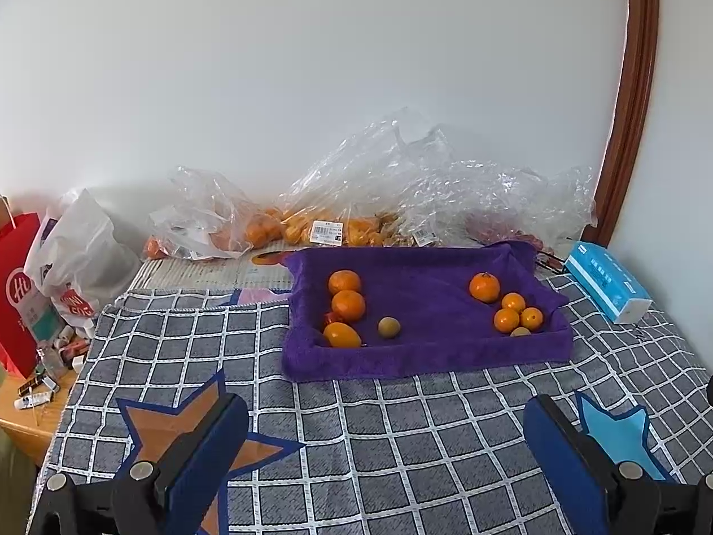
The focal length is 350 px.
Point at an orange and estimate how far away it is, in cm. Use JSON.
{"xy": [349, 303], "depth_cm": 40.9}
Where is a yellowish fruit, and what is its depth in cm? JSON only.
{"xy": [390, 326], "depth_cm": 40.0}
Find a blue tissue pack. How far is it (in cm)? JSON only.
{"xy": [616, 291], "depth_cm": 46.3}
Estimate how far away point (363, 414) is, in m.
0.316
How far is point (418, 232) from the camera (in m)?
0.559
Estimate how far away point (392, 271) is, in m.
0.515
